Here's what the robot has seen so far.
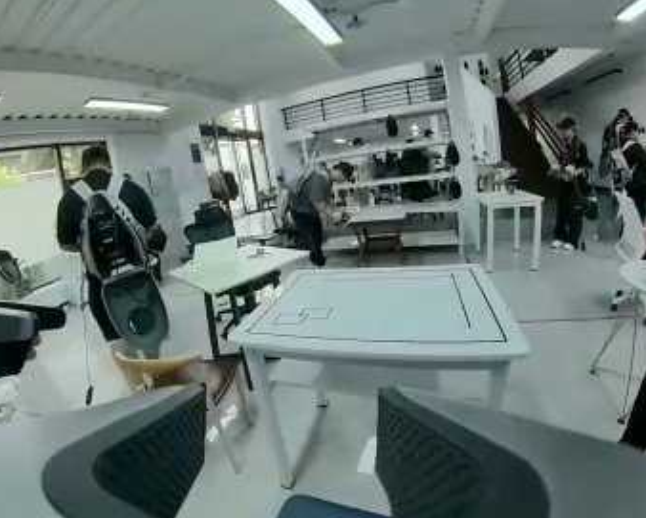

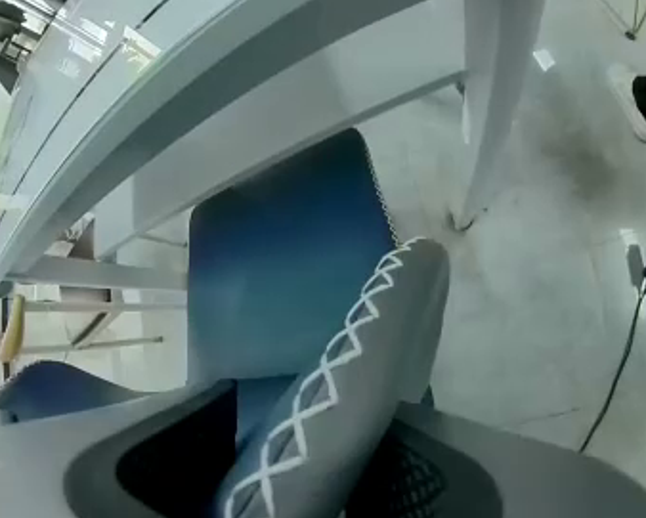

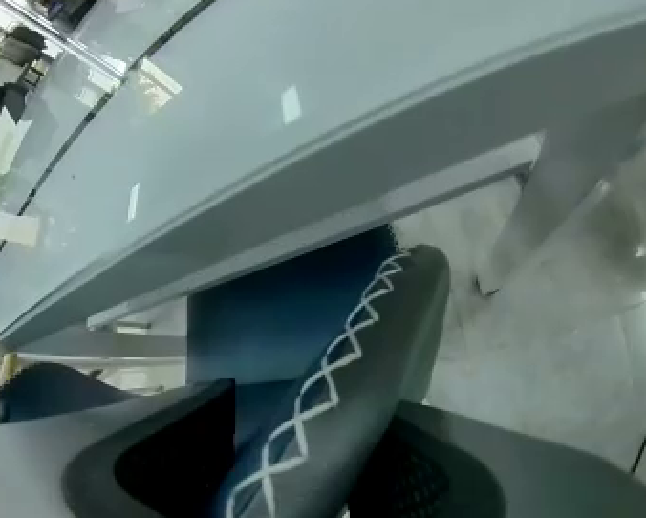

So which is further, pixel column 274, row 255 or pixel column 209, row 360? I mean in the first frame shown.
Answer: Looks like pixel column 274, row 255.
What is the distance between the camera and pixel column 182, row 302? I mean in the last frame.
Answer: Looks like 3.7 ft.
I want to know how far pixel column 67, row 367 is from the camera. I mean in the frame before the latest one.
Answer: 0.8 ft or so.
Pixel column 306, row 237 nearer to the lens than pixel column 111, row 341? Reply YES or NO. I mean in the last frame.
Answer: YES
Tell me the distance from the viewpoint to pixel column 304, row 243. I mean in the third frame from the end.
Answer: Roughly 11.5 ft from the viewpoint.
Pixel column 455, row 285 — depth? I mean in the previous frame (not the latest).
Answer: I'd estimate 2.5 ft.
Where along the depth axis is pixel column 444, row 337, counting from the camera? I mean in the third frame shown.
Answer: I'd say 2.3 ft.
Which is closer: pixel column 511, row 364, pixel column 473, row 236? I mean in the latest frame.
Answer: That's pixel column 511, row 364.
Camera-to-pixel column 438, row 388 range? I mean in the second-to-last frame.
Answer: Roughly 2.4 ft from the viewpoint.
